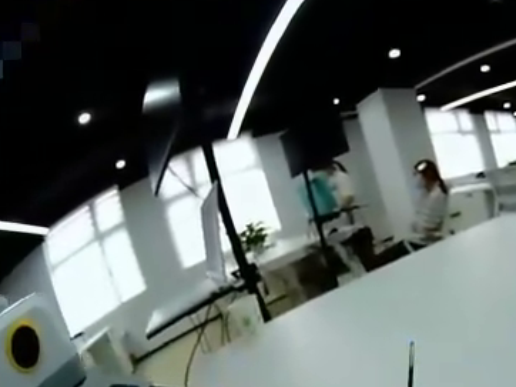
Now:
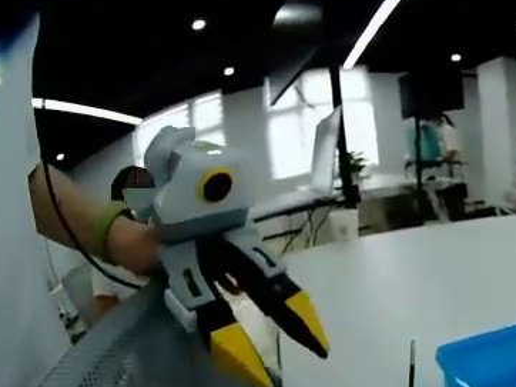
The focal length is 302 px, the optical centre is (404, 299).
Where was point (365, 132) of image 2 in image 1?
[261, 199]
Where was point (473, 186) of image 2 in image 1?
[377, 226]
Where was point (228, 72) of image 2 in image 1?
[120, 164]
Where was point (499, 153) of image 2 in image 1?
[395, 186]
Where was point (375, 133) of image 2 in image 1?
[271, 198]
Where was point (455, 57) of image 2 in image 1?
[335, 101]
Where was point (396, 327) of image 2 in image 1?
out of view
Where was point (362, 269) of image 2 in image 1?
[276, 364]
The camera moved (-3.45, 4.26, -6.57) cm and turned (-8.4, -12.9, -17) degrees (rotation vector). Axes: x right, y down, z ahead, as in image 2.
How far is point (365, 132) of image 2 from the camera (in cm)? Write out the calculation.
In image 1: (261, 199)
Lens distortion: too large to triangulate
Depth: about 394.9 cm
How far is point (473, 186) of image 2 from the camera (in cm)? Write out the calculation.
In image 1: (377, 226)
Lens distortion: too large to triangulate
Depth: about 460.4 cm
